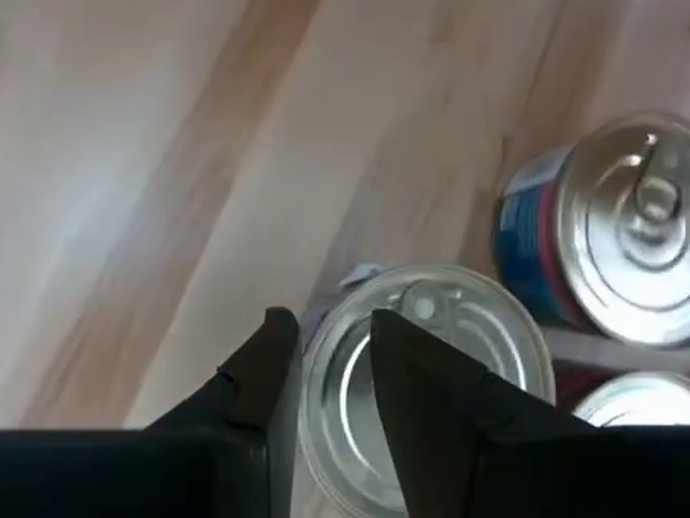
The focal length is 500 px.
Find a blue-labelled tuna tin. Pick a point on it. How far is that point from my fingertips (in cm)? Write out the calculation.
Where the fingertips would meet: pixel (333, 335), depth ~ 11.0 cm
Blue-labelled tuna tin: pixel (626, 235), depth ~ 17.3 cm
Forward = object depth - fingertip depth = 17.3 - 11.0 = 6.3 cm
Right of the fingertips ~ 11.0 cm
Down from the fingertips ~ -2.4 cm
Straight-line distance = sqrt(forward**2 + right**2 + down**2) = sqrt(6.3**2 + 11.0**2 + (-2.4)**2) = 12.9 cm
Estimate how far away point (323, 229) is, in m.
0.192
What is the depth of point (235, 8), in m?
0.189
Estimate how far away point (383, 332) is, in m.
0.094
